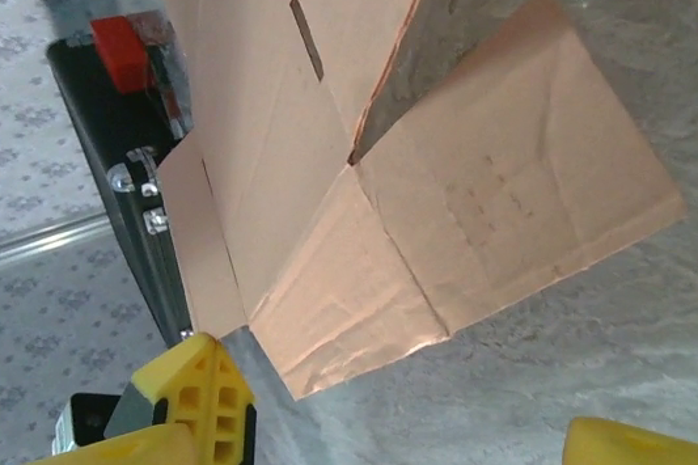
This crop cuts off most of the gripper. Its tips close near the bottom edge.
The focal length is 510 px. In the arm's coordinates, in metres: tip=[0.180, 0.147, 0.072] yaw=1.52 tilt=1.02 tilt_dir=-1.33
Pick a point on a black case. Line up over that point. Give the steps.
Black case: at (115, 125)
Where the gripper would land: (599, 310)
Gap right in the image: about -0.389 m
Gap up in the image: about -0.089 m, ignoring height (the point only appears above the landing spot because of the viewpoint)
Image right, in the arm's axes = (cos(yaw), sin(yaw)) = (cos(1.52), sin(1.52)) = (0.051, 0.999)
Image up, in the arm's axes = (-sin(yaw), cos(yaw)) = (-0.999, 0.051)
Move = gap right * image right + gap up * image up = -0.389 * (0.051, 0.999) + (-0.089) * (-0.999, 0.051) = (0.069, -0.393) m
Target = tip + move = (0.180, 0.147) + (0.069, -0.393) = (0.249, -0.246) m
Length of the move = sqrt(0.069^2 + (-0.393)^2) = 0.399 m
Lined up before the move (within 0.02 m)? 0.399 >= 0.02, so no
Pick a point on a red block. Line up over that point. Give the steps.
Red block: at (121, 50)
Where the gripper would land: (599, 310)
Gap right in the image: about -0.428 m
Gap up in the image: about -0.046 m, ignoring height (the point only appears above the landing spot because of the viewpoint)
Image right, in the arm's axes = (cos(yaw), sin(yaw)) = (cos(1.52), sin(1.52)) = (0.051, 0.999)
Image up, in the arm's axes = (-sin(yaw), cos(yaw)) = (-0.999, 0.051)
Move = gap right * image right + gap up * image up = -0.428 * (0.051, 0.999) + (-0.046) * (-0.999, 0.051) = (0.024, -0.430) m
Target = tip + move = (0.180, 0.147) + (0.024, -0.430) = (0.204, -0.283) m
Length of the move = sqrt(0.024^2 + (-0.430)^2) = 0.431 m
Lined up before the move (within 0.02 m)? 0.431 >= 0.02, so no
